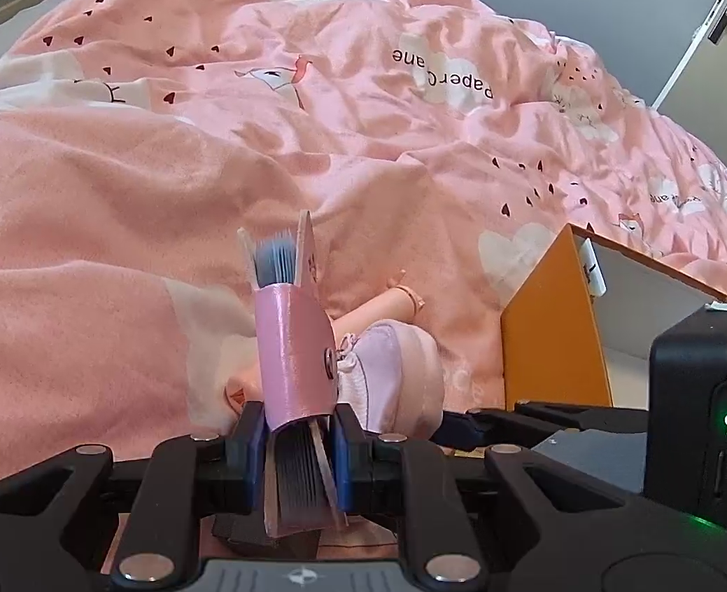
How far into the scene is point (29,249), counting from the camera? 0.196 m
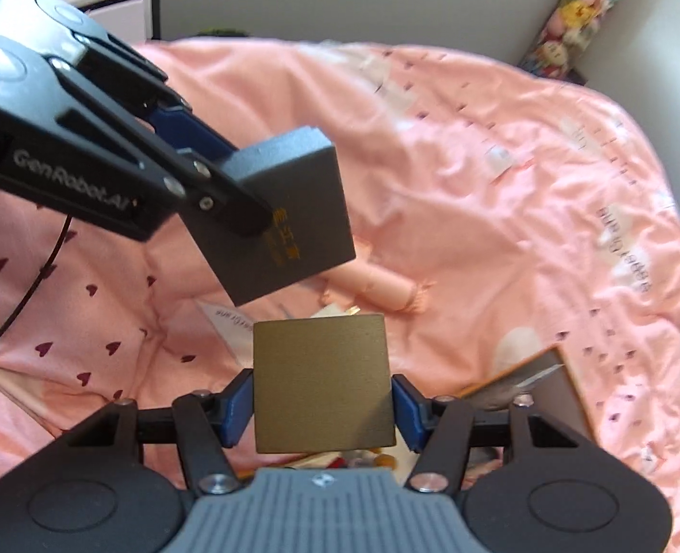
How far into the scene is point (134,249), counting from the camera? 0.279 m
